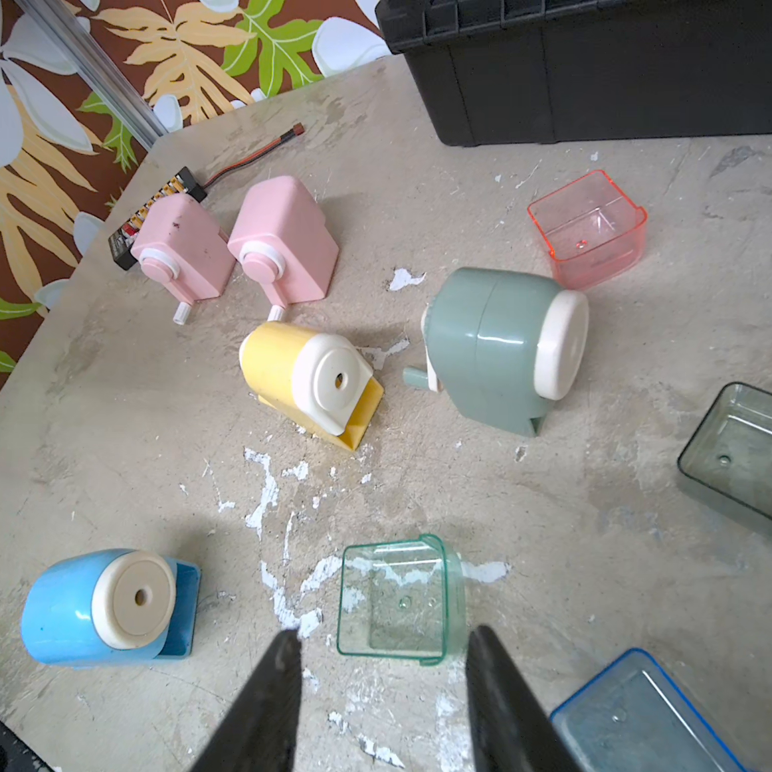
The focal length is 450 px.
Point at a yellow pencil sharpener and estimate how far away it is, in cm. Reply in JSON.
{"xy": [309, 375], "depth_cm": 24.5}
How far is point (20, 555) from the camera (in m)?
0.422
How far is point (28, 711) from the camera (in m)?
0.336
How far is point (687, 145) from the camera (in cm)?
30.4
